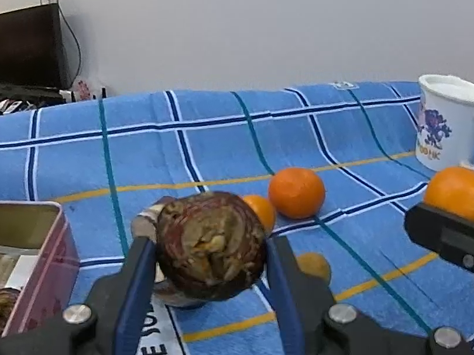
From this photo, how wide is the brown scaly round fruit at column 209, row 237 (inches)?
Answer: 1.4
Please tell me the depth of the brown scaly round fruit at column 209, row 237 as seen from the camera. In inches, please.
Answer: 4.4
